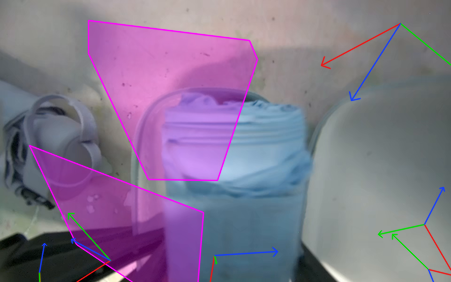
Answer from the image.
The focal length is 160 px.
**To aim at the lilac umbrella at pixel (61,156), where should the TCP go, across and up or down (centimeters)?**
Left by 10.6 cm / up by 3.8 cm

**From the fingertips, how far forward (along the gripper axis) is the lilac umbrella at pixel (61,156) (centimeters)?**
2.3 cm

